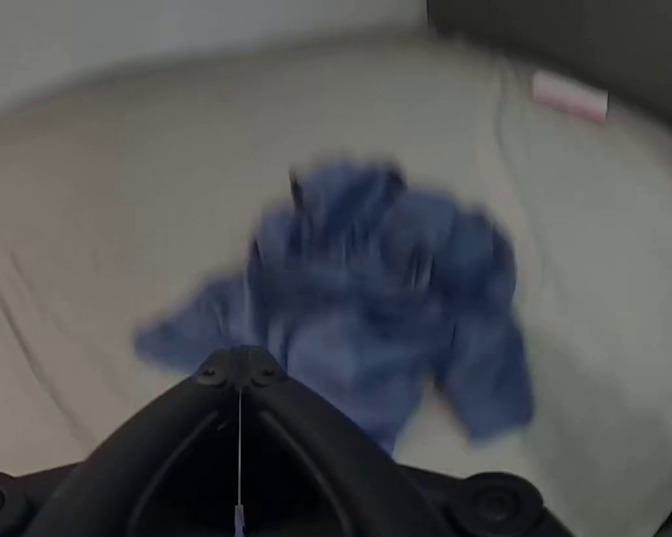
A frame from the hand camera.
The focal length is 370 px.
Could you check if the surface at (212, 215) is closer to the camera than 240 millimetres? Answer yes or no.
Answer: No.
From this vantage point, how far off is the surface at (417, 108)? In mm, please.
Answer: Approx. 749 millimetres.
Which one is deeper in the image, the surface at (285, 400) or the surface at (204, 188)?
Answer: The surface at (204, 188).
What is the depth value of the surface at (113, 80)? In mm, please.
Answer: Approx. 969 millimetres.
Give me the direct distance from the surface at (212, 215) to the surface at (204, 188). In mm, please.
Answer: Approx. 73 millimetres.
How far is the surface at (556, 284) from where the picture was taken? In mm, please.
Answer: Approx. 403 millimetres.
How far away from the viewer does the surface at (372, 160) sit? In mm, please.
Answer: Approx. 588 millimetres.
